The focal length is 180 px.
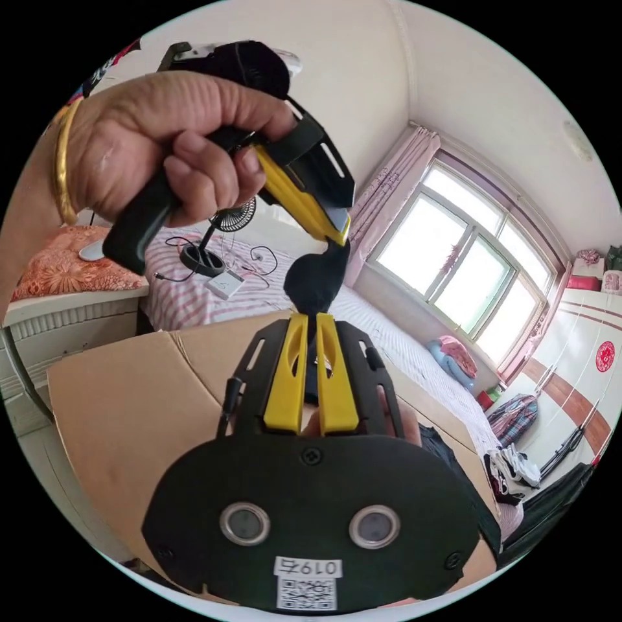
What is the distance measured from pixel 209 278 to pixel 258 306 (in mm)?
255

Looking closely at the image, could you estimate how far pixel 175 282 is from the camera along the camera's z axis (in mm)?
584

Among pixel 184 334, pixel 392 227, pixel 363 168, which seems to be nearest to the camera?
pixel 184 334

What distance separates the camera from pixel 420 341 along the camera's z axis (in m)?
2.757

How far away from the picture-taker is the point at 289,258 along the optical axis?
200.0cm

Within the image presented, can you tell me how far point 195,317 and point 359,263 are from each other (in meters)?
2.721

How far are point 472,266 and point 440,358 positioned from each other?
1890 mm

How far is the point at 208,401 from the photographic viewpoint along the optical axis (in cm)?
31.9

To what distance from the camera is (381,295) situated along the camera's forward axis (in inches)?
115.39

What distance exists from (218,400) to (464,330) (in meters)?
3.892

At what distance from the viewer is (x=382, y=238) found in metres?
2.896

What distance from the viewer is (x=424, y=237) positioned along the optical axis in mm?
2729

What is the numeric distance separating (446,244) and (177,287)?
3746 millimetres

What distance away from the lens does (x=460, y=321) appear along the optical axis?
2.726 m

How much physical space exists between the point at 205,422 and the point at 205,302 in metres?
0.440

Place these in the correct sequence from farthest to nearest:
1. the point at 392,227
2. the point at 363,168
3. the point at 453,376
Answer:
the point at 392,227
the point at 363,168
the point at 453,376

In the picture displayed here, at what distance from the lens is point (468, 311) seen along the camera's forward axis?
265.3 centimetres

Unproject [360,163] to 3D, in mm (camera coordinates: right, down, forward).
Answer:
(752, -2341, 2201)

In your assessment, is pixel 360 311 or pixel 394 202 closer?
pixel 360 311

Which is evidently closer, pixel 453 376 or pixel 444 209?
pixel 453 376

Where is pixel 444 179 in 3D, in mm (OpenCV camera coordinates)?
(2472, -2525, 2287)

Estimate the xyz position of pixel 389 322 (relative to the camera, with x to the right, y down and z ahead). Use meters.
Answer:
(1.114, 0.127, 2.474)

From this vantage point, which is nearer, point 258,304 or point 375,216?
point 258,304
